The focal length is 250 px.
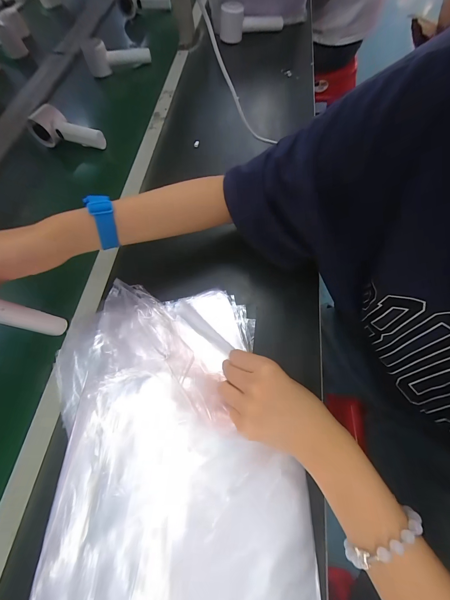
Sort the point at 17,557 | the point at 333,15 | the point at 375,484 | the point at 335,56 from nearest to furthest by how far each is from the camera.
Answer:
the point at 375,484, the point at 17,557, the point at 333,15, the point at 335,56

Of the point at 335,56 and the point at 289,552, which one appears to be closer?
the point at 289,552

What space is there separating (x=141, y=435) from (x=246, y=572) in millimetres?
150

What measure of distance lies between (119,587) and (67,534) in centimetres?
7.2

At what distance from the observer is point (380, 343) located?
1.006ft

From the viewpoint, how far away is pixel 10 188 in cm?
59.2

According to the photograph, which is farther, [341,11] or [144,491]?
[341,11]

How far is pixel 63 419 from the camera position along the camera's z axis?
0.979 ft

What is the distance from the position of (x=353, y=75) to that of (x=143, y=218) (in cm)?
122.8

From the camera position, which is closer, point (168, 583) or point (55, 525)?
point (168, 583)

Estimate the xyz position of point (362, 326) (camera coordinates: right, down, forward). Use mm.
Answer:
(182, 35, 335)

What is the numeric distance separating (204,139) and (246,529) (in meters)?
0.702

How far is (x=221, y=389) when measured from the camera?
262mm

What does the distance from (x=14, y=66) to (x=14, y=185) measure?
17.50 inches

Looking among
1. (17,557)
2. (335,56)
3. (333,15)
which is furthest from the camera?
(335,56)

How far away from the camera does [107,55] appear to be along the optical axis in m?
0.589

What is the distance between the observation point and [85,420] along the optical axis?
0.907ft

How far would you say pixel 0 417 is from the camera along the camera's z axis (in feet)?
1.408

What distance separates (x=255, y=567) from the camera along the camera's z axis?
0.734 ft

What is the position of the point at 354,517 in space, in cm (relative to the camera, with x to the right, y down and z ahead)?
(9.8, 16.4, 19.1)

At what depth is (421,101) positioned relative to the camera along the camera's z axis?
6.10 inches

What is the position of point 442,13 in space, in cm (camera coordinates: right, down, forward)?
(58.0, -76.4, 67.3)

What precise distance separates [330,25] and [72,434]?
1260mm
